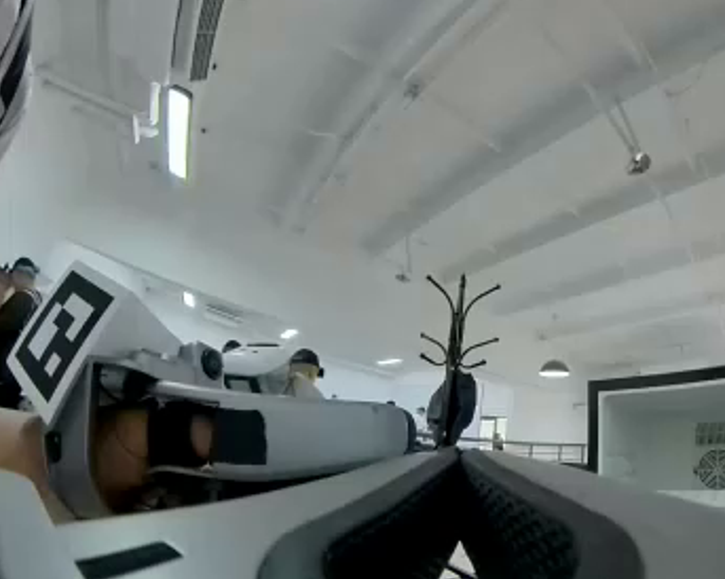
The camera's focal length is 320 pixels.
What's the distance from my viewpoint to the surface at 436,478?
About 3.4 inches.
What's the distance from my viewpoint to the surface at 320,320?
About 241.7 inches.
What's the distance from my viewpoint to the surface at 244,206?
About 210.3 inches.
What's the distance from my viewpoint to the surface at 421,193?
About 164.8 inches.
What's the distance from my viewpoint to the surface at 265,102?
About 138.5 inches.
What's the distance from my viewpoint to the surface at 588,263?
About 159.6 inches.
